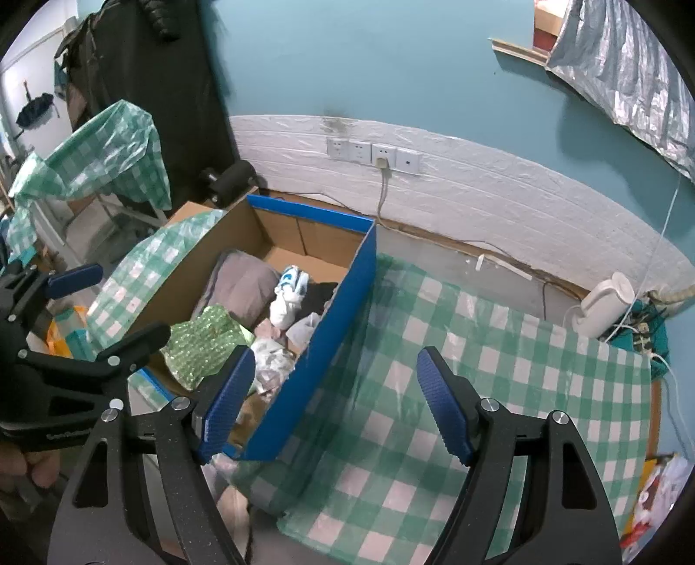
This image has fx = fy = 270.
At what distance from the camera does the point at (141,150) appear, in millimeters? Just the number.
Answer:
509
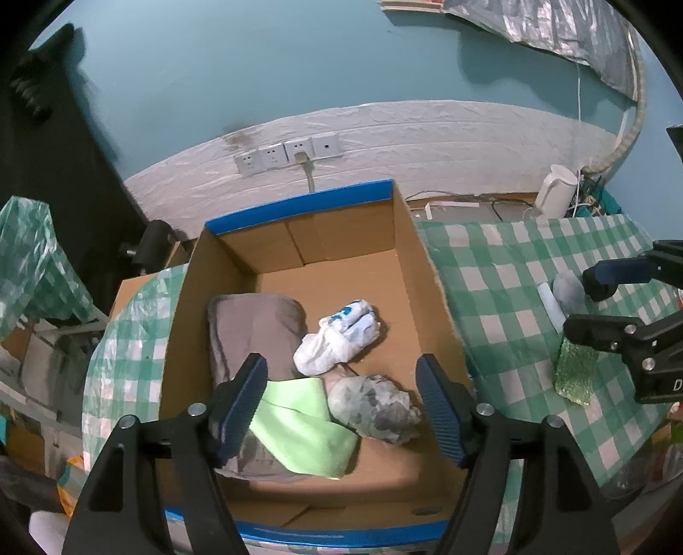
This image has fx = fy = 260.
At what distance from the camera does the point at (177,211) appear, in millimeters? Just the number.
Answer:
857
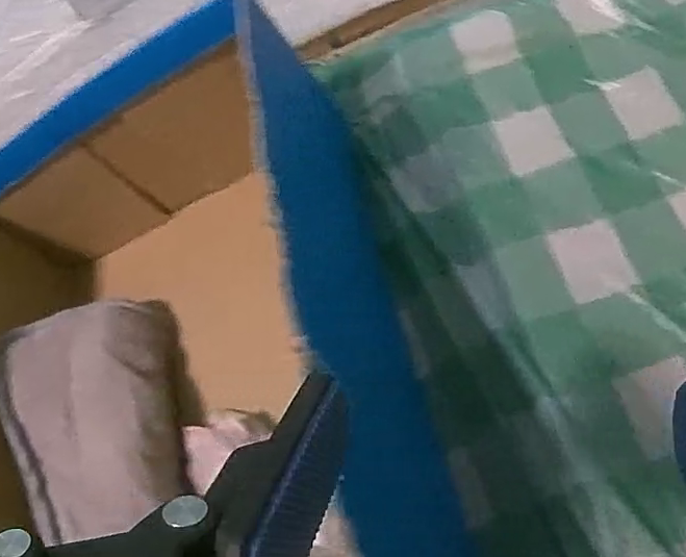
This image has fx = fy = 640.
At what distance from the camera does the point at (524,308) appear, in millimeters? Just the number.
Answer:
248
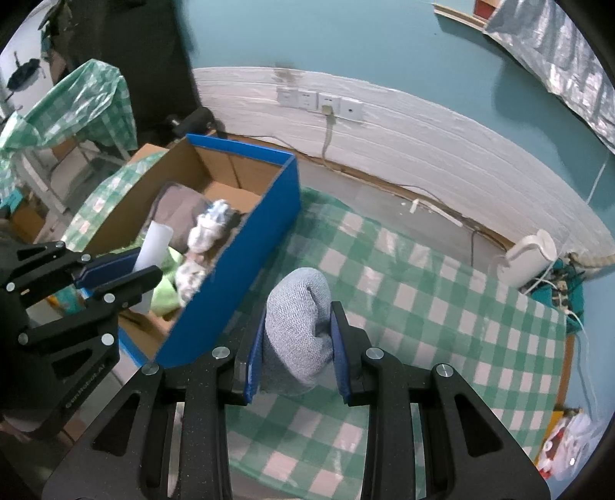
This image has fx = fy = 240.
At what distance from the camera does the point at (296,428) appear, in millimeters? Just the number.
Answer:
227
